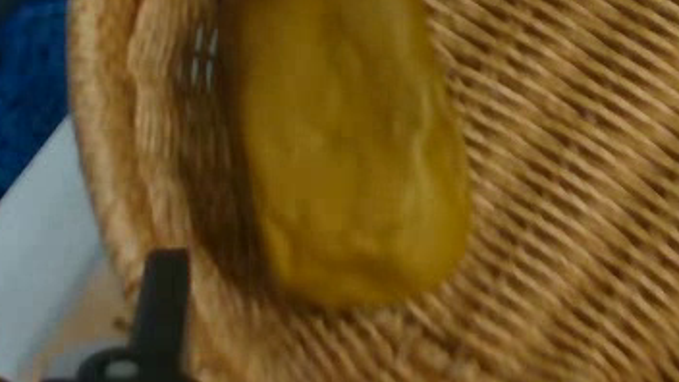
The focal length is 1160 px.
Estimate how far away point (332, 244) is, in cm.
27.6
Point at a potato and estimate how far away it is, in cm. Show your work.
Pixel: (346, 124)
Edge pixels: (239, 148), (445, 98)
Apparent size = √((445 − 239)² + (148 − 98)²) = 212 px
True size ≈ 5.1 cm
Depth = focal length × true size / apparent size = 1160 × 5.1 / 212 = 27.9 cm
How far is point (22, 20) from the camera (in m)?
0.601
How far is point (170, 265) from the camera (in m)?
0.161
